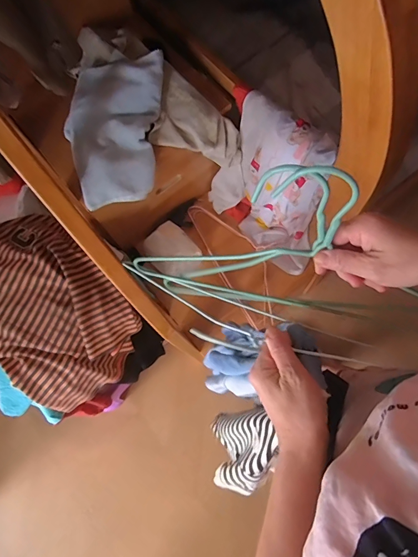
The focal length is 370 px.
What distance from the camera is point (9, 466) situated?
3.701 feet

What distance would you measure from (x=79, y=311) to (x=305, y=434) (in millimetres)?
586

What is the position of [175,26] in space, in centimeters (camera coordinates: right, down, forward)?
(-7.9, -60.3, 89.7)

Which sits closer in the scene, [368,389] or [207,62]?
[368,389]

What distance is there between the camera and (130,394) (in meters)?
1.182

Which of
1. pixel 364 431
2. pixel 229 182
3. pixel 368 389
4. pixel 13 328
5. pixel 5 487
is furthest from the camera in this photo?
pixel 5 487

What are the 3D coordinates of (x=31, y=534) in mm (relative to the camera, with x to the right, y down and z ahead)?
(-514, 741, 1082)

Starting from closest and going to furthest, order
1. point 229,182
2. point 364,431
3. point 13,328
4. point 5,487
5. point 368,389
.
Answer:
point 364,431 → point 368,389 → point 13,328 → point 229,182 → point 5,487

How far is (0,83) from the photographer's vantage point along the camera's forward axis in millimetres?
495

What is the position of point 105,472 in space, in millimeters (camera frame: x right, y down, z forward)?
(-315, 594, 1143)

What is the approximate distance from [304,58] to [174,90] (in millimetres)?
482

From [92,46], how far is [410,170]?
856mm

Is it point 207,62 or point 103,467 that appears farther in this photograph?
point 103,467

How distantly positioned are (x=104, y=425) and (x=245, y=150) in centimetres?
91.8

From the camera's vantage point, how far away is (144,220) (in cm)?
98.8

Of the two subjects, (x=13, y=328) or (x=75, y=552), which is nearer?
(x=13, y=328)

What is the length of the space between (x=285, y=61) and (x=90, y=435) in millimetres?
1287

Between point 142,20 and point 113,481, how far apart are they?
125.5 centimetres

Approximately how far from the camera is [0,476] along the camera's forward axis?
1117 millimetres

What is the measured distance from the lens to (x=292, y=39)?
1.080 meters

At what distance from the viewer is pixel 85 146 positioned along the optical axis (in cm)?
78.3

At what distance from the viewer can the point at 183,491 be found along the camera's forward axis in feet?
3.722

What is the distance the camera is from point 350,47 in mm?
475
